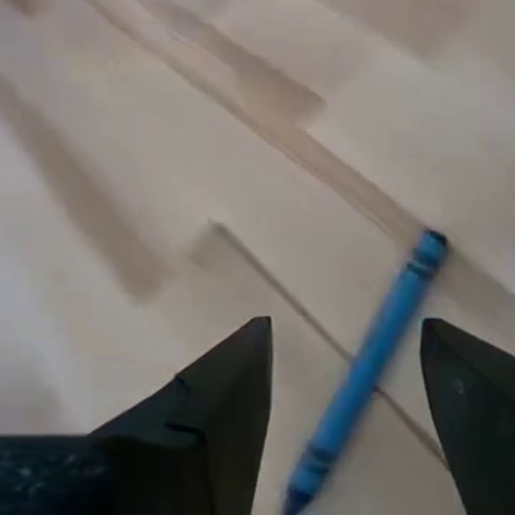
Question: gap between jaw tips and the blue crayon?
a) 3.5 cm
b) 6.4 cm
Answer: a) 3.5 cm

